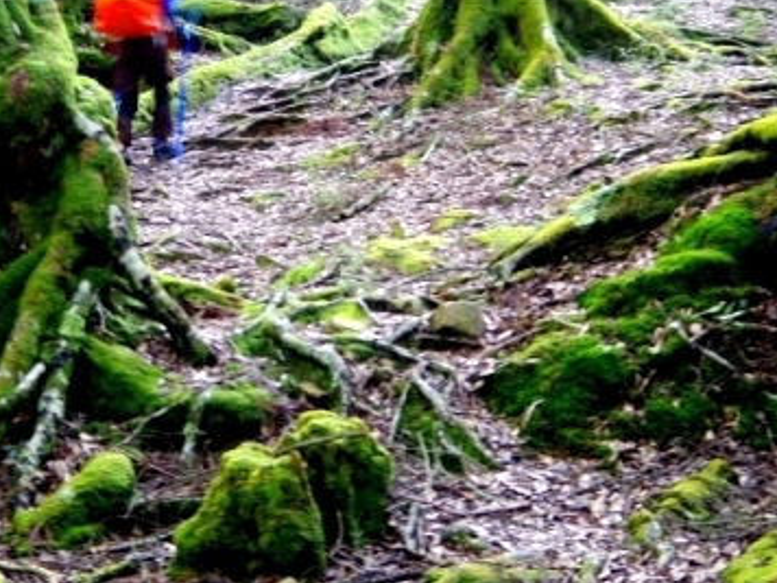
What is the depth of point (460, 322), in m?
7.699
